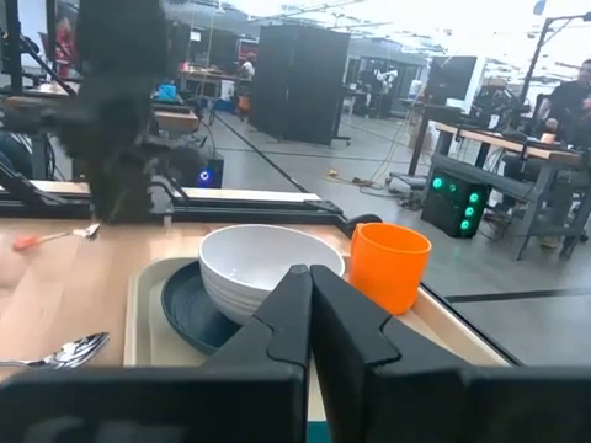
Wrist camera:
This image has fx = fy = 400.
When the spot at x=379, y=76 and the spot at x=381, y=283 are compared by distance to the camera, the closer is the spot at x=381, y=283.
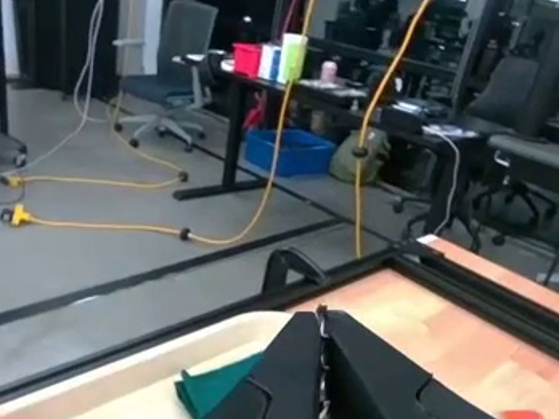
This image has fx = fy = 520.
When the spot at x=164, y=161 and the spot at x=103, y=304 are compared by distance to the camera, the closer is the spot at x=103, y=304.
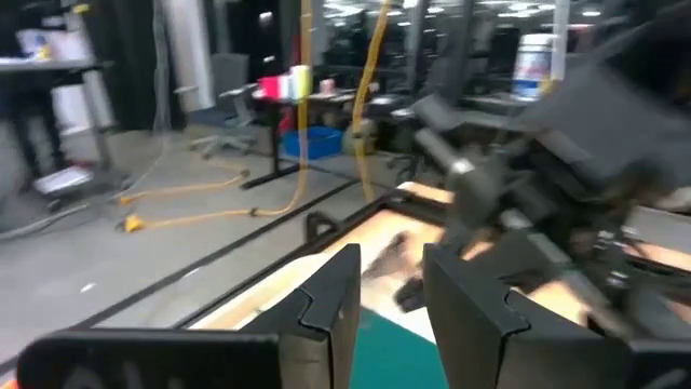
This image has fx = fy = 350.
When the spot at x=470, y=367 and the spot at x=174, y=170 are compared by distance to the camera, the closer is the spot at x=470, y=367.
